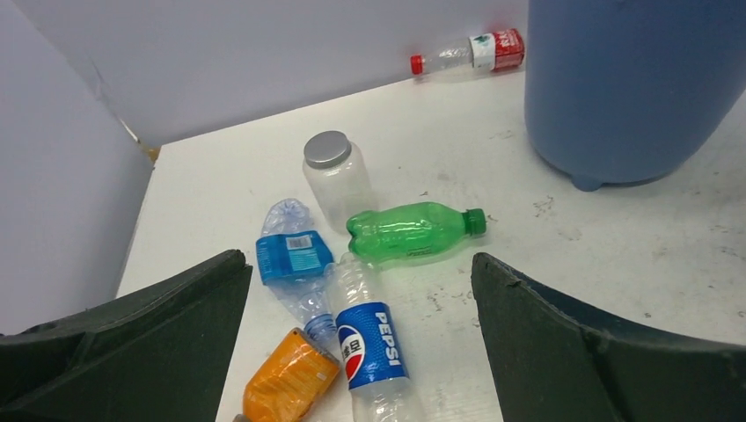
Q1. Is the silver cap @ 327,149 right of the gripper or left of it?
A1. Left.

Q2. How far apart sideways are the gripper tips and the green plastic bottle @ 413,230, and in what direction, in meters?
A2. 0.051 meters right.

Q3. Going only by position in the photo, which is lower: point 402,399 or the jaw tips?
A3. Point 402,399.

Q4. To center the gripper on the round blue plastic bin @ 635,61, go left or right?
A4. Right.

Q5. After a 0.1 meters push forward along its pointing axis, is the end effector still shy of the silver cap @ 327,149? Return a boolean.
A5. True

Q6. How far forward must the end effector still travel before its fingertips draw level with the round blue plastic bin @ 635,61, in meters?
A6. 0.226 meters.

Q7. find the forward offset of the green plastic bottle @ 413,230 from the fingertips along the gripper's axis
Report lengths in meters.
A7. 0.179 meters.

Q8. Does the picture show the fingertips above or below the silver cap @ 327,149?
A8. Below.

